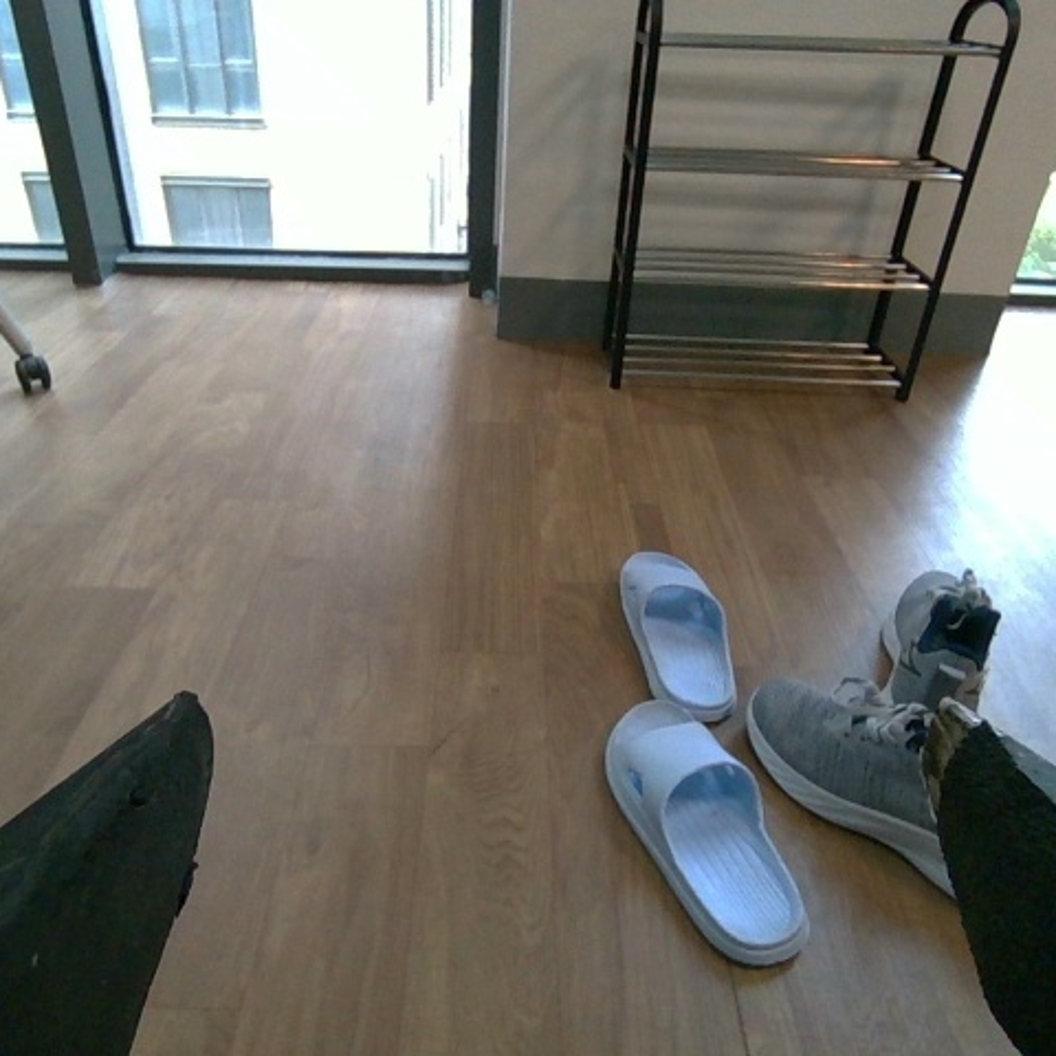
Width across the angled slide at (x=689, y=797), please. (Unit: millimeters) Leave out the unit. 97
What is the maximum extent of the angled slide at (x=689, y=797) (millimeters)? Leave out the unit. 226
